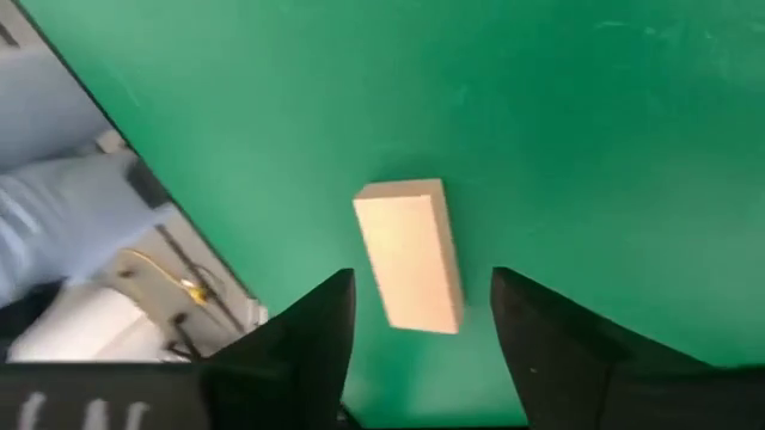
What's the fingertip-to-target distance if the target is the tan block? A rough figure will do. 0.04 metres
